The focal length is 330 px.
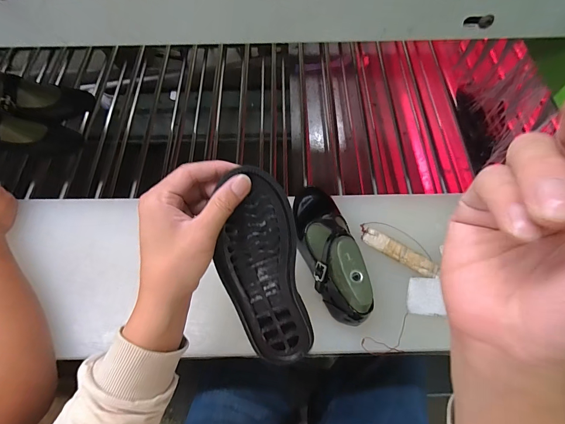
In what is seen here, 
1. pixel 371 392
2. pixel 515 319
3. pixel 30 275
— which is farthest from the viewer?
pixel 371 392

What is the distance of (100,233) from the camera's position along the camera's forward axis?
1.717ft

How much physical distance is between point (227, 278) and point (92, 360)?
14.8 cm

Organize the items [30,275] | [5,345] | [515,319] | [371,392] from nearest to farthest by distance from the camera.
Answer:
[515,319]
[5,345]
[30,275]
[371,392]

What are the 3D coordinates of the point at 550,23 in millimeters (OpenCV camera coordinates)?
(267, -188, 335)

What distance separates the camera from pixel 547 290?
0.15m

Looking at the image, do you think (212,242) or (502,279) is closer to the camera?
(502,279)

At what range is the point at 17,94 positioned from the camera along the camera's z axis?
66.5cm

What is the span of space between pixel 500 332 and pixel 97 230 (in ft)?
1.77

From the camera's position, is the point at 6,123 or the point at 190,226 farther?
the point at 6,123

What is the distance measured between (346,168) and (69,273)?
0.75 meters

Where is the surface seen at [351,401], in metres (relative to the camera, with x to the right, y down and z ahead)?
(0.119, 0.325, 0.555)

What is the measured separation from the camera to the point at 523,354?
15.9cm

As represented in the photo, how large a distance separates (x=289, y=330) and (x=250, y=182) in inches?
6.80

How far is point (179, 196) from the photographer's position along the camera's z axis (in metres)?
0.31

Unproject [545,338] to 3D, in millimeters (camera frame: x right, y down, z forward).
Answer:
(121, 59, 150)

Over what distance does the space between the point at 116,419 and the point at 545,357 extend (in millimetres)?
321

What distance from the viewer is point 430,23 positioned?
1.104 ft

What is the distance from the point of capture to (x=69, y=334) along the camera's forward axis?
1.408ft

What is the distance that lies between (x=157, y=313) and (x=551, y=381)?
0.923 ft

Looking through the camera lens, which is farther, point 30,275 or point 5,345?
point 30,275

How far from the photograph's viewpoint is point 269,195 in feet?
1.08

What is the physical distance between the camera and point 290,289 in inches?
13.92
